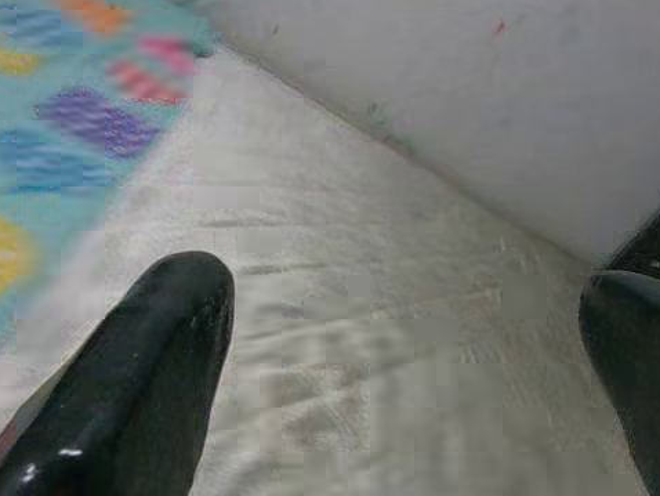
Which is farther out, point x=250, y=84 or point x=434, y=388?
point x=250, y=84
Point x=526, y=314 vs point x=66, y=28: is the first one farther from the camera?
yes
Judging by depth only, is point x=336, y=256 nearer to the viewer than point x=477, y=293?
yes
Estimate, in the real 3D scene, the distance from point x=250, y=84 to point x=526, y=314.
0.754 m
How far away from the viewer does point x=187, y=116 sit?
0.957 m
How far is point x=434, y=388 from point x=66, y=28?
0.816 m
